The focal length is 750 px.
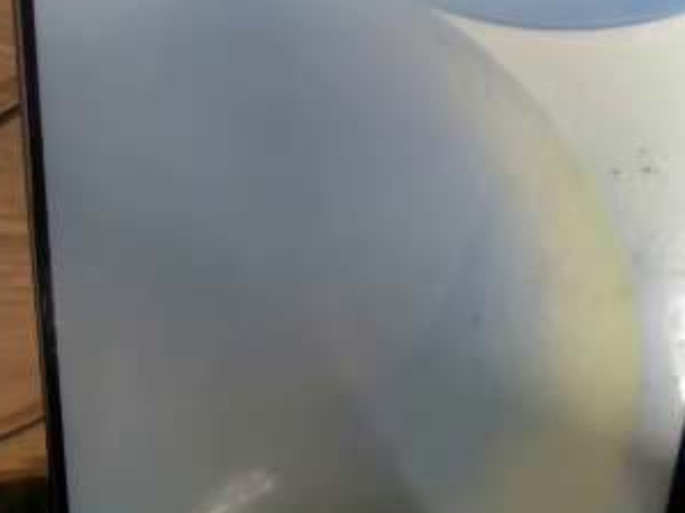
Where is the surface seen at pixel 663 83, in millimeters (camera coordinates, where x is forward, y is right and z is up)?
(73, 31, 17)

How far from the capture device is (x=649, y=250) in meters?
0.078

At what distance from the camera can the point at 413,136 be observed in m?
0.074

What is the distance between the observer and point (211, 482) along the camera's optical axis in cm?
8.5

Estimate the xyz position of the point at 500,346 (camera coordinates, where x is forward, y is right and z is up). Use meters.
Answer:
(0.082, 0.017, -0.010)

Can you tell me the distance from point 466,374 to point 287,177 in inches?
1.16

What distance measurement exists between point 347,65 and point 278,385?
0.035 m

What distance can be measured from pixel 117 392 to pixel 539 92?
0.176ft

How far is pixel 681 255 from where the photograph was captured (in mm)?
79

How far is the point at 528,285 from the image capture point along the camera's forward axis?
0.080 meters

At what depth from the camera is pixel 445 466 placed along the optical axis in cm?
8.6

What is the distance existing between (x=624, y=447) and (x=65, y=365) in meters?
0.063

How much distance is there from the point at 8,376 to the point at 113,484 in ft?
1.256

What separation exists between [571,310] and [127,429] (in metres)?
0.050

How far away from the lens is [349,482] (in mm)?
86

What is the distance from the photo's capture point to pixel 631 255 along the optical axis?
0.079 meters

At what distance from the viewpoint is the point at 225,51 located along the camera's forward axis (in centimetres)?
7.0

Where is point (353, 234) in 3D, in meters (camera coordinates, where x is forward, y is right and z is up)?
(0.077, 0.001, 0.002)
